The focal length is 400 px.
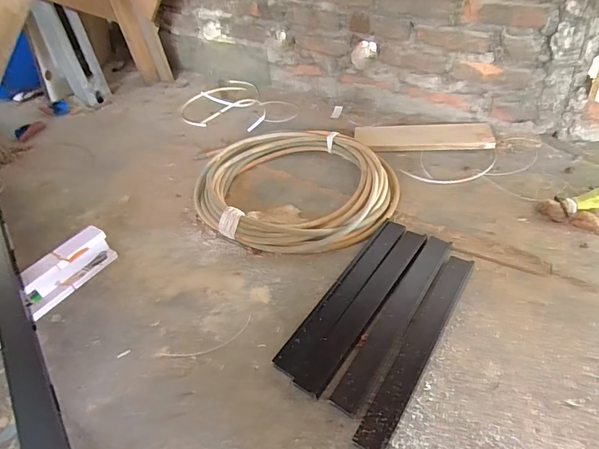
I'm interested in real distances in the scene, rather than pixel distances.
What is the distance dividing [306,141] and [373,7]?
40.2 cm

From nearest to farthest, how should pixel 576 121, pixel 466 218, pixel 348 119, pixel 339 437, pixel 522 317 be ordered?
pixel 339 437, pixel 522 317, pixel 466 218, pixel 576 121, pixel 348 119

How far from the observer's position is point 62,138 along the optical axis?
4.044 feet

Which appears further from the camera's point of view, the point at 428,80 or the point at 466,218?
the point at 428,80

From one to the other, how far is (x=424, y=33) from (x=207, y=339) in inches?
35.33

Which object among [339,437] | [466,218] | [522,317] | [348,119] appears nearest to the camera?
[339,437]

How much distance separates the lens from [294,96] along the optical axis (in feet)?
4.432

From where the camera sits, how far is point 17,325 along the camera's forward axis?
0.626 metres

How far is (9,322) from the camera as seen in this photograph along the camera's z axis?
63.6 cm

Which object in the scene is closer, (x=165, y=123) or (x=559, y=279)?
(x=559, y=279)

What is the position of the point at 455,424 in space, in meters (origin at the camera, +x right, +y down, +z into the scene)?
(0.217, 0.278, 0.551)

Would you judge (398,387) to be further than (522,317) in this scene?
No

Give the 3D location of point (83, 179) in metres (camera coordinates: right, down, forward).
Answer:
(-0.555, -0.115, 1.050)

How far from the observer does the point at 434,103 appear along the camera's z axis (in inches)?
43.08

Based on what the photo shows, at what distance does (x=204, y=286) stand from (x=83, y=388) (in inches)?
9.90

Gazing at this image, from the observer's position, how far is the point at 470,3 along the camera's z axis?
943 mm

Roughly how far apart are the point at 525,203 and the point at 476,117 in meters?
0.334

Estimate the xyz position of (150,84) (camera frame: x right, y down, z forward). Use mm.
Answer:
(-518, -489, 1415)

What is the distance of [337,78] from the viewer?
1233 mm

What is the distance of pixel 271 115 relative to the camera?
47.46 inches

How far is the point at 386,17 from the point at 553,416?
965mm

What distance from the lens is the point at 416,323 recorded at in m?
0.657

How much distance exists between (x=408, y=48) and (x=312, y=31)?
295 mm
